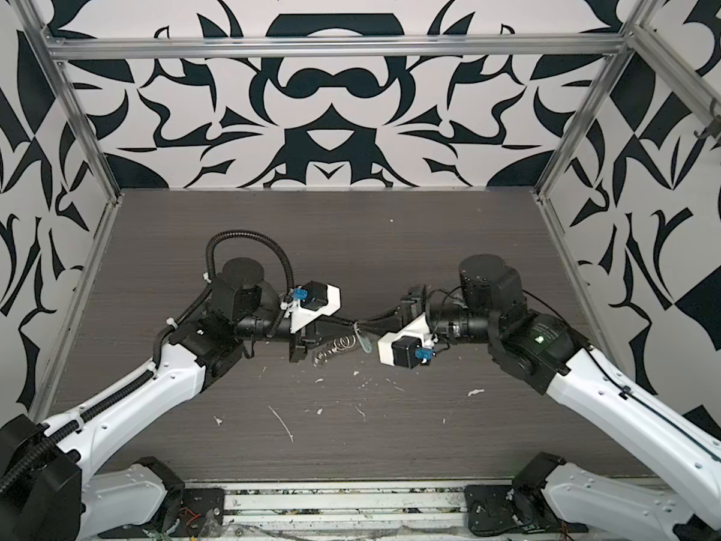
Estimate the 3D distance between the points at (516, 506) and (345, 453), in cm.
28.2
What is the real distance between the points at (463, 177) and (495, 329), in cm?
75.6
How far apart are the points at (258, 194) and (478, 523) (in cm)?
86.3
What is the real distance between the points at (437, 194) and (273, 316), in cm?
77.4
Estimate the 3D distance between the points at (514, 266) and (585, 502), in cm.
32.5
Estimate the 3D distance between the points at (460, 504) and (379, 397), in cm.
21.6
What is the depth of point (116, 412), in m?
0.473
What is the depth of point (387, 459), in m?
0.812
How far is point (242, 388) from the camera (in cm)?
89.3
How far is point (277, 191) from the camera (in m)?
1.269
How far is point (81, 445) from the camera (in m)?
0.431
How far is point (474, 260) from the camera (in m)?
0.573
